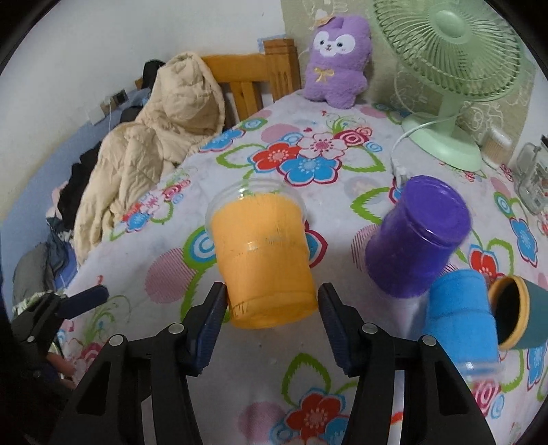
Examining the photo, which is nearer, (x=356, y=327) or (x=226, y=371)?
(x=356, y=327)

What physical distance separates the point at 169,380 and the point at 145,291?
16.1cm

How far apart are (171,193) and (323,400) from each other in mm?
284

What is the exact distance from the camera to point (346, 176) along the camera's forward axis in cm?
23.1

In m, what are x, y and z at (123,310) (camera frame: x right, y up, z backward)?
(-0.154, -0.079, -0.167)

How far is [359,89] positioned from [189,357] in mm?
453

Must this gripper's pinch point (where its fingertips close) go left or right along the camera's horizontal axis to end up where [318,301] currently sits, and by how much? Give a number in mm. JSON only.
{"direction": "right", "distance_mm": 25}

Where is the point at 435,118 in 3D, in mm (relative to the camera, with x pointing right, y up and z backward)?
(291, 207, -248)

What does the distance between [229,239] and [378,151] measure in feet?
0.82

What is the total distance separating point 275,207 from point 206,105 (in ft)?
1.89

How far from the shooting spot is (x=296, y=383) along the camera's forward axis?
121mm

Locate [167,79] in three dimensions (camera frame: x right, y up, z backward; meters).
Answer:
(-0.302, 0.446, -0.426)

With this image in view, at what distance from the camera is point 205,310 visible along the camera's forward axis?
3.50 inches

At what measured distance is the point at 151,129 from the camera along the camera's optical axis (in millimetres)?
469

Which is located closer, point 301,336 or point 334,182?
point 301,336

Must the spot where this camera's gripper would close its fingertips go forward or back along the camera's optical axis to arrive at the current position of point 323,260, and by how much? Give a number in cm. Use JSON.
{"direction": "forward", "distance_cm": 4.5}

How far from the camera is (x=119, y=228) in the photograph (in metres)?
0.24

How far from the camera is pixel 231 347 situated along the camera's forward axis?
14.2 centimetres

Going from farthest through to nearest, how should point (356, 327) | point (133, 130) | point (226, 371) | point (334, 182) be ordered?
point (133, 130) > point (334, 182) > point (226, 371) > point (356, 327)

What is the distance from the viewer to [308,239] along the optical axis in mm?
189

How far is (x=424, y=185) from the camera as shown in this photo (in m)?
0.10

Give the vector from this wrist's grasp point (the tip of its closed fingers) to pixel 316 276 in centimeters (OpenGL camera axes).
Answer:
(3.5, 0.2, -3.9)

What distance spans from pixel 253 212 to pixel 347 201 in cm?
12.3

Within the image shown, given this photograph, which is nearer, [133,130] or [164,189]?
[164,189]

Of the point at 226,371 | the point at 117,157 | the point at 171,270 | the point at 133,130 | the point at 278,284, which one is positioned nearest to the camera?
the point at 278,284

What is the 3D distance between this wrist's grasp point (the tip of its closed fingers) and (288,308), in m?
0.02

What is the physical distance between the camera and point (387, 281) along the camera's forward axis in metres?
0.13
